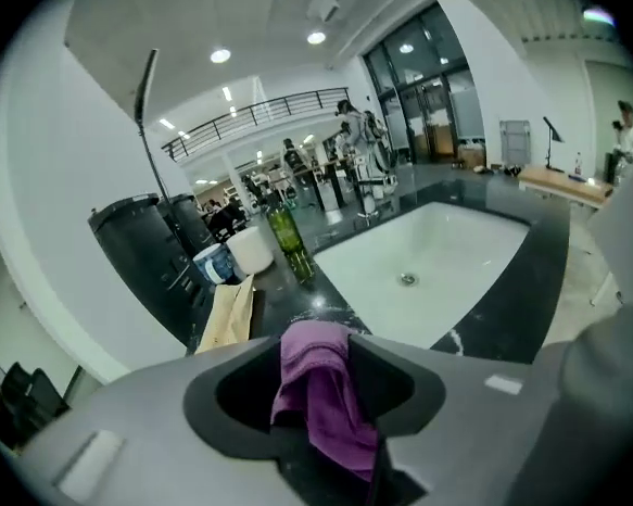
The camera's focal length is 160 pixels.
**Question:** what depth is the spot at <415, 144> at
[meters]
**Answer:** approx. 4.02 m

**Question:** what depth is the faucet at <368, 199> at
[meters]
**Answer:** approx. 0.44 m

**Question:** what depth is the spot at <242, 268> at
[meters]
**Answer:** approx. 0.35 m

